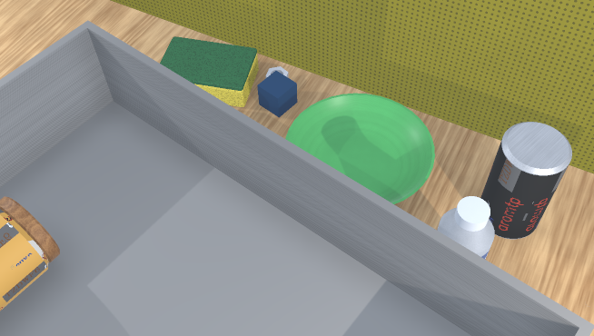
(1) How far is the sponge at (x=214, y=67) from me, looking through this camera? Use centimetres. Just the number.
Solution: 80.8
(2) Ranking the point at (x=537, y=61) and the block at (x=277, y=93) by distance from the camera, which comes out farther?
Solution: point at (x=537, y=61)
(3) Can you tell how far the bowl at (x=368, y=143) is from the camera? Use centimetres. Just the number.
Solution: 77.1
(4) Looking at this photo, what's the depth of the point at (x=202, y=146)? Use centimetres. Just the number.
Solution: 73.8
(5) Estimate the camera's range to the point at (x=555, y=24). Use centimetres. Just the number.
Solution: 94.4
